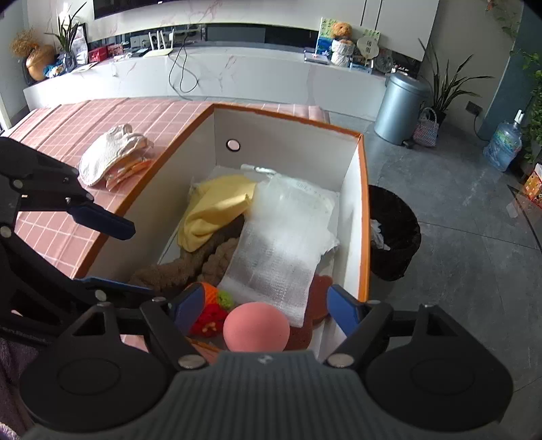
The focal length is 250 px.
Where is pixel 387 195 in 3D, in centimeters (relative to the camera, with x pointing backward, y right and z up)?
(-66.3, 34.1, 9.6)

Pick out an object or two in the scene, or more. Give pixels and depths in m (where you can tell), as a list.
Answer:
- yellow cloth (216, 210): 0.253 m
- white padded sheet (284, 244): 0.263 m
- cream knitted pouch (108, 156): 0.347 m
- orange-rimmed white box (288, 149): 0.346 m
- black waste bin (394, 233): 0.671 m
- pink ball (256, 326)

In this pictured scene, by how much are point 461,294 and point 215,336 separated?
3.205 feet

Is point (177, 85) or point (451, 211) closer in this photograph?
point (451, 211)

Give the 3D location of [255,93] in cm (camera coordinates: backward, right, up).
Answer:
(-140.2, -6.9, 82.7)

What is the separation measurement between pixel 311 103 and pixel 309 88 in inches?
4.03

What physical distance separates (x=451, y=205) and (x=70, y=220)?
56.91 inches

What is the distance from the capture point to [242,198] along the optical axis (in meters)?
0.250

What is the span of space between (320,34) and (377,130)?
71.6 cm

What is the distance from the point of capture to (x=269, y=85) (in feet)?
4.425

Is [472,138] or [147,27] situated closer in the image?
[147,27]

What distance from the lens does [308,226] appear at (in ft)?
0.907

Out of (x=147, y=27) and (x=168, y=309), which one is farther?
(x=147, y=27)

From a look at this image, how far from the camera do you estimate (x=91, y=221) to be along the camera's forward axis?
157 millimetres

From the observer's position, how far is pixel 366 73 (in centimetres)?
122.2

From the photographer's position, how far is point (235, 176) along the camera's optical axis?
294 mm

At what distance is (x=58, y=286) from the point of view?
9.3cm

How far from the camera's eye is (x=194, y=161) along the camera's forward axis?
0.317 m
